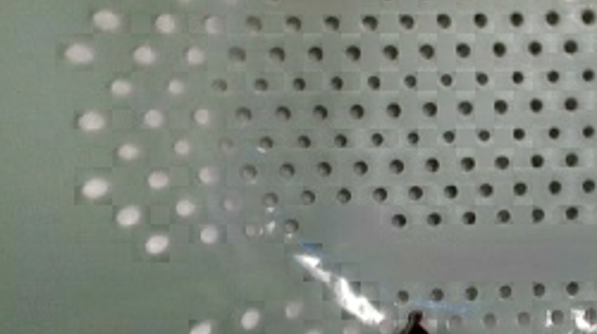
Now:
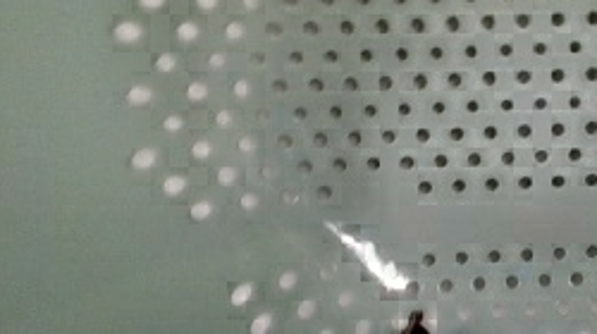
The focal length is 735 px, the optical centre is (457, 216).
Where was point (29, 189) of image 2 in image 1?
out of view
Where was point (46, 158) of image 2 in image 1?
out of view
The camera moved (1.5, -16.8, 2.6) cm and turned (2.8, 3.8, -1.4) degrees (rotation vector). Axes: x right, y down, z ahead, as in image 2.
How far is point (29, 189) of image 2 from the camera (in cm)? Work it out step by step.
Match in image 1: out of view, so can't triangulate
Depth ≈ 18.5 cm
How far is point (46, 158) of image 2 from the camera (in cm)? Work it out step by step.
Match in image 1: out of view, so can't triangulate
Depth ≈ 18.5 cm
